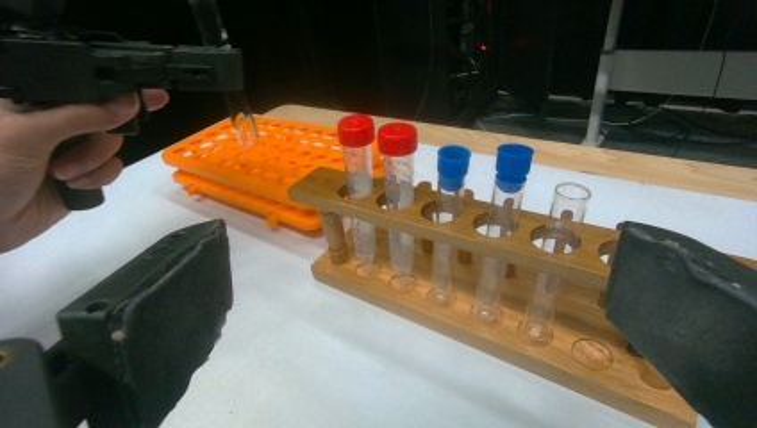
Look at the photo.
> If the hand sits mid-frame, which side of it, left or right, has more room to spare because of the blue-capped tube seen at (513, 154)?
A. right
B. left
B. left
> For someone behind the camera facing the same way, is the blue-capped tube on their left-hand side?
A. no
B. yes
A. no
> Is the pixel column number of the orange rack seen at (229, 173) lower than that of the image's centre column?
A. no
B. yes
B. yes
